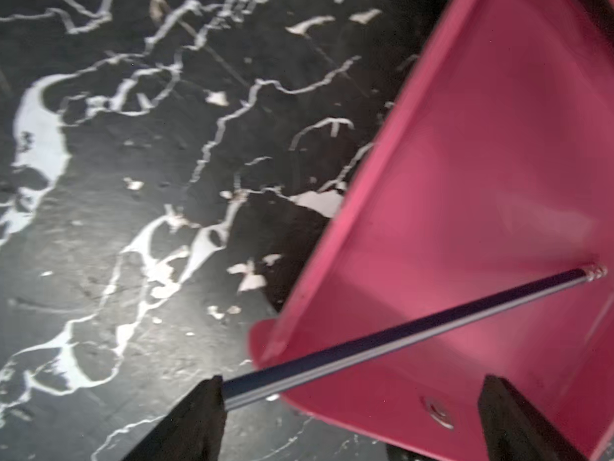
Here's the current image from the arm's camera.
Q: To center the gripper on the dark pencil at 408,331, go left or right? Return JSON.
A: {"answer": "right"}
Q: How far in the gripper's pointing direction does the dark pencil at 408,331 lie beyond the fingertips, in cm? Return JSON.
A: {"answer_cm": 2.2}
